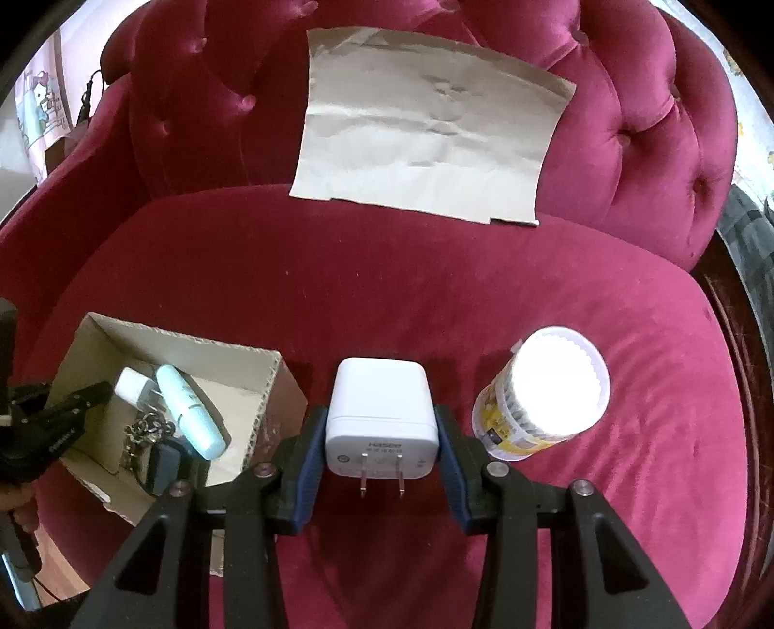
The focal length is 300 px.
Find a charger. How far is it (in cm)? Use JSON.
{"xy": [380, 428], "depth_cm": 9.8}
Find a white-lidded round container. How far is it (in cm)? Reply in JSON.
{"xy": [549, 394], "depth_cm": 12.2}
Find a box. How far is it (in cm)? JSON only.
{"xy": [248, 389], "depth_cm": 19.5}
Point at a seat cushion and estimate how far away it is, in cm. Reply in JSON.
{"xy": [315, 282], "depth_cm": 25.3}
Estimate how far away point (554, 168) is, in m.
0.285
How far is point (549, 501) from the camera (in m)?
0.065
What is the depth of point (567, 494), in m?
0.065
